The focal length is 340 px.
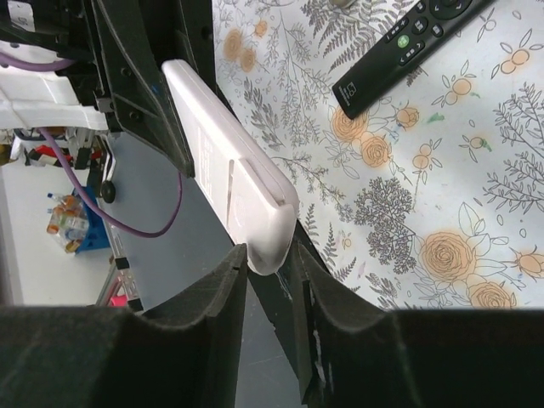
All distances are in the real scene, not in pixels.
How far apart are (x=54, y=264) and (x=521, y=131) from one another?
104.78 inches

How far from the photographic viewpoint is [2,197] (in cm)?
227.2

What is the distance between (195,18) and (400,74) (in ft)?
0.539

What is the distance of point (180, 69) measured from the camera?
0.184 meters

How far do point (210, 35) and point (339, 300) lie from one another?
0.184 m

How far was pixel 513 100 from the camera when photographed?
22.1 centimetres

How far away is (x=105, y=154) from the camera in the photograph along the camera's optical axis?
31.52 inches

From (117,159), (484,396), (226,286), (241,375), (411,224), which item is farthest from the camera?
(117,159)

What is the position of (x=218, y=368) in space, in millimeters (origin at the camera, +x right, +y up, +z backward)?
(-12, -36, -75)

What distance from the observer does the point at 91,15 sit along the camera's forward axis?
0.643 feet

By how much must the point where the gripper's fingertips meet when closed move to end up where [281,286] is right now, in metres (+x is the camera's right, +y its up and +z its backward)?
(0.013, -0.075, -0.249)

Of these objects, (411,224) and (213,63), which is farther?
(411,224)

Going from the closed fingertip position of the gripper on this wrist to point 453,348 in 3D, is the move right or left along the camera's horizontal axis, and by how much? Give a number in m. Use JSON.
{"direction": "right", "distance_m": 0.019}

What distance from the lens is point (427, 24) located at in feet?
0.800

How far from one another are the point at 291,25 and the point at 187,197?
1.009 feet

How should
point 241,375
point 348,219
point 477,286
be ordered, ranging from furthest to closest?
1. point 241,375
2. point 348,219
3. point 477,286

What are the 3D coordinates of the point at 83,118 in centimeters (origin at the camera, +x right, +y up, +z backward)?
(-21.6, 10.2, -37.9)

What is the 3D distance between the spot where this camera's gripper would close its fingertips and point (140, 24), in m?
0.145

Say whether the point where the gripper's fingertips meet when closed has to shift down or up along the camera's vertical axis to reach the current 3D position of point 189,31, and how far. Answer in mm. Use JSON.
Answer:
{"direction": "up", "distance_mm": 125}

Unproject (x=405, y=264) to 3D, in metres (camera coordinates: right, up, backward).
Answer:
(0.114, -0.049, -0.285)

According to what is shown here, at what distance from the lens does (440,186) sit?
10.19 inches

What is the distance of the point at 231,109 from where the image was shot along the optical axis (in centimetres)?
43.5

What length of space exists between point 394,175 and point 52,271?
8.403ft

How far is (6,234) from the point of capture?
220.2 cm

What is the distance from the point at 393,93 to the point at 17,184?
2.828m

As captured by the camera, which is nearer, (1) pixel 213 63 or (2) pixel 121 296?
(1) pixel 213 63

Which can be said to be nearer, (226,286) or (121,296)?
(226,286)
